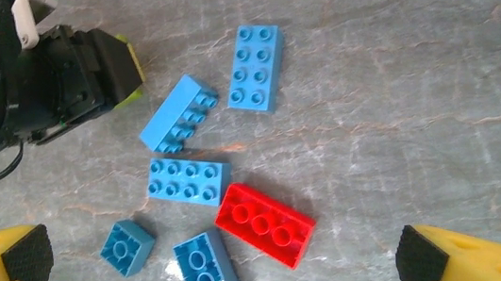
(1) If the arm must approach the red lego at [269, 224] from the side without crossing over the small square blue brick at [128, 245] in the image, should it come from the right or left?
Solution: Right
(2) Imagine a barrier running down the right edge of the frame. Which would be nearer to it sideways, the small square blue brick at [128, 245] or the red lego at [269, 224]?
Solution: The red lego
